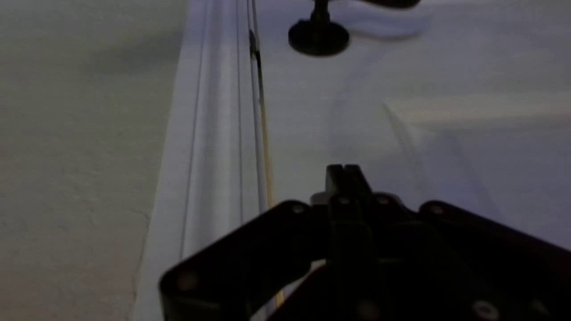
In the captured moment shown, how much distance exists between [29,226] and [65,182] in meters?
0.037

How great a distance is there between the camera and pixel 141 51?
341mm

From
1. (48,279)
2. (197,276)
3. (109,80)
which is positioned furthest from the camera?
(109,80)

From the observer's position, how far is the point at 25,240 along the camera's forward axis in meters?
0.221

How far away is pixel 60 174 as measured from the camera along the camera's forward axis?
0.250m

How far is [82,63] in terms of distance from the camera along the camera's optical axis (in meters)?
0.324

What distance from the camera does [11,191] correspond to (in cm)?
23.9

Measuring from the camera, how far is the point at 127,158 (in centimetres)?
26.3

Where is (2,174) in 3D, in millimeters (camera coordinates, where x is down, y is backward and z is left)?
(9, -245, 213)

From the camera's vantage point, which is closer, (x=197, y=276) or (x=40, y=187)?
(x=197, y=276)

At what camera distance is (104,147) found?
266 mm

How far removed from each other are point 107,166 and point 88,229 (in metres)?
0.052

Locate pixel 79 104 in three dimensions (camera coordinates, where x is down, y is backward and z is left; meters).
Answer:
(-0.051, -0.291, 0.185)

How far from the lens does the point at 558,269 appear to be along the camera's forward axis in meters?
0.091

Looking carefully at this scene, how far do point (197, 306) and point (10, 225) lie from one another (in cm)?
22.2

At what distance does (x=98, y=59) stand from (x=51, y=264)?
0.208 m

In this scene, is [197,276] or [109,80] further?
[109,80]
